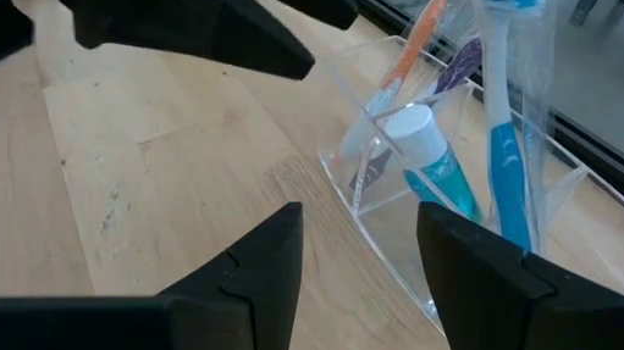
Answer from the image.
(1) How far across, left or right, is the white-capped teal tube seen at column 432, row 164 from the jaws?
A: left by 1.5 inches
B: right by 1.5 inches
Solution: B: right by 1.5 inches
(2) How far forward along the gripper's axis does the white-capped teal tube seen at column 432, row 164 sit relative to the gripper's fingertips?
A: 4.1 inches
B: 2.6 inches
Solution: B: 2.6 inches
